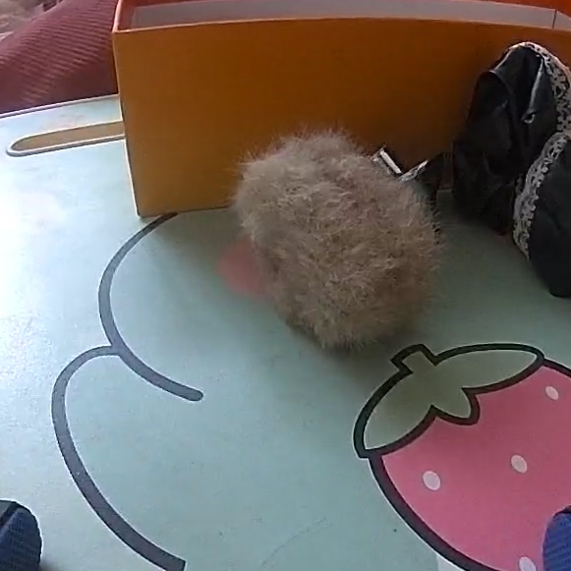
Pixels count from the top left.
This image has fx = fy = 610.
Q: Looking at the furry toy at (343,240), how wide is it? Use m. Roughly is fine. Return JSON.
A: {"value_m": 0.05}
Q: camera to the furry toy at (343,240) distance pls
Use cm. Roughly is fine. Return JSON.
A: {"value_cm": 14}
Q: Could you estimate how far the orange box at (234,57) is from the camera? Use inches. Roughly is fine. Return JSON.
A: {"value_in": 7}
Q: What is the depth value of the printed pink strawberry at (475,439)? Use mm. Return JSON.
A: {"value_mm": 137}
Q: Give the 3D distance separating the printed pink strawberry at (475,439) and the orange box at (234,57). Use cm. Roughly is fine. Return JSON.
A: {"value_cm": 13}
